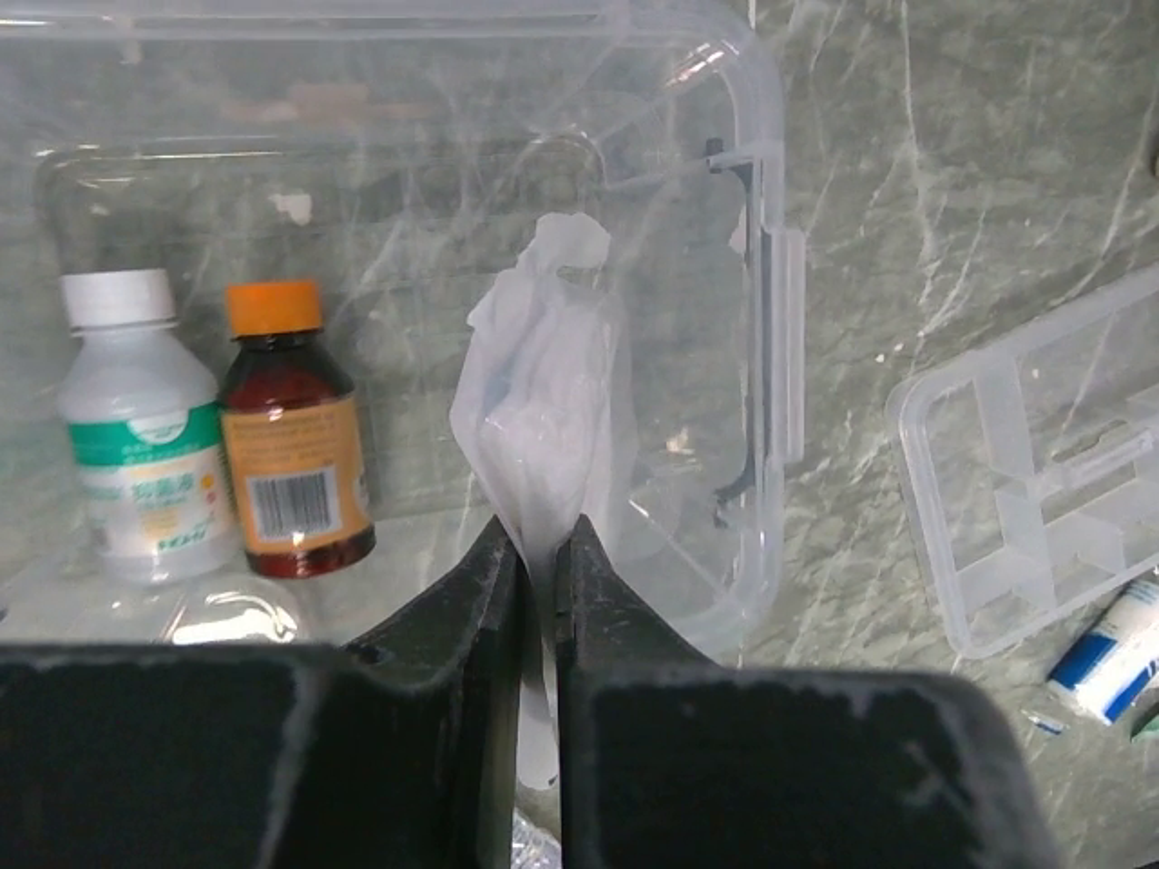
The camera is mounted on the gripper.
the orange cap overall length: 1 inch
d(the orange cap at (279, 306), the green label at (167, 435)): 2 inches
